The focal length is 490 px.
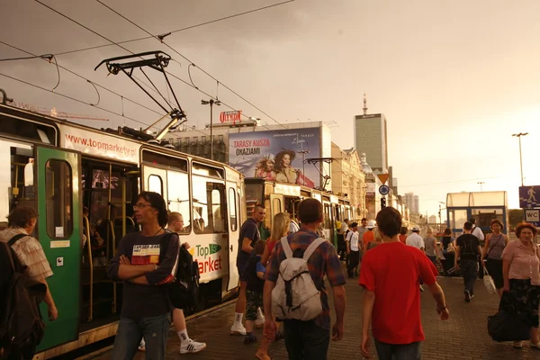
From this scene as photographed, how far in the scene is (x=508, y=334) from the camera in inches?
249

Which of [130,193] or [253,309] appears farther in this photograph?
[130,193]

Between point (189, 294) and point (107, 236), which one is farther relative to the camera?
point (107, 236)

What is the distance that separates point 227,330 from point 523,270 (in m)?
4.28

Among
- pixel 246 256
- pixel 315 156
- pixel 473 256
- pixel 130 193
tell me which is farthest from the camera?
pixel 315 156

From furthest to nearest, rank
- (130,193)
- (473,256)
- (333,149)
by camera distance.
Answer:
(333,149) → (473,256) → (130,193)

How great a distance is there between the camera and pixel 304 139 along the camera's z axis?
67438mm

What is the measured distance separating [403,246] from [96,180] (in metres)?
5.84

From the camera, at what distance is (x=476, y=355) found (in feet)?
20.6

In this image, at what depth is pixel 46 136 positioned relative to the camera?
18.9 feet

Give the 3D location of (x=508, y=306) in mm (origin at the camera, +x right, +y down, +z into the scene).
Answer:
(3128, 1655, 6434)

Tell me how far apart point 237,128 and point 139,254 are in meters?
73.5

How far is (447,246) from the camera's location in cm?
1703

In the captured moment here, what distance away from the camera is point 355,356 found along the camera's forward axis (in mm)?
6133

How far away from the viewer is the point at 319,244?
3.77 m

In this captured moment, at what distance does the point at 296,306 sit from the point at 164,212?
1263 mm

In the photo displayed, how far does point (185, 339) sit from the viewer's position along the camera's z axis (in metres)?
6.16

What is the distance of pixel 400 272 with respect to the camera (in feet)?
11.9

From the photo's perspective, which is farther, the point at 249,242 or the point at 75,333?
the point at 249,242

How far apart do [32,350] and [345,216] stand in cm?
2475

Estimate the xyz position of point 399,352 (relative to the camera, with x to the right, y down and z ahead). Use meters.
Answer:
(0.95, 1.27, 3.61)

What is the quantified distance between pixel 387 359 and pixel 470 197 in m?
25.1

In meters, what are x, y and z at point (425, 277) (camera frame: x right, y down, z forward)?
(1.17, 0.73, 3.69)
